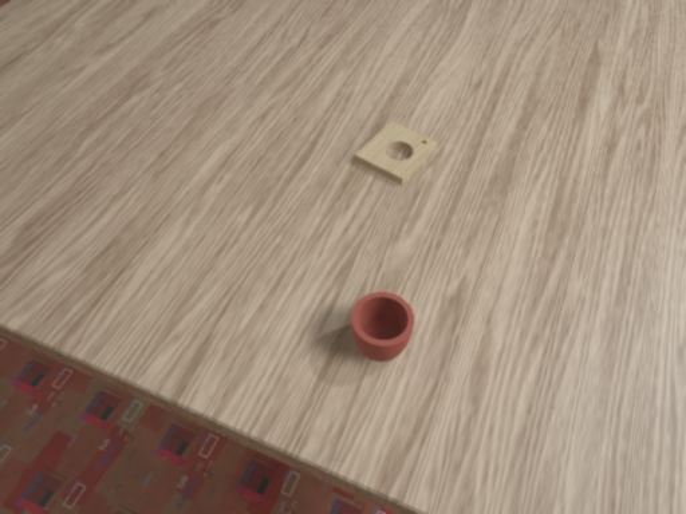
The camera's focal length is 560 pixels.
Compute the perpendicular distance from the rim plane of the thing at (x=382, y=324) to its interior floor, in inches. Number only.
1.2
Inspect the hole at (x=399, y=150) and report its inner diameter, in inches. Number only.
1.2
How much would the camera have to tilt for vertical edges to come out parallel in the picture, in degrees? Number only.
52
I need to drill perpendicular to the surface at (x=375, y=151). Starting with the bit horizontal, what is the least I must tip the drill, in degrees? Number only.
90
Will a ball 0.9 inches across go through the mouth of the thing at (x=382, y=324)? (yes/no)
Yes.
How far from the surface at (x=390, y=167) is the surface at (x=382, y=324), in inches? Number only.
7.4
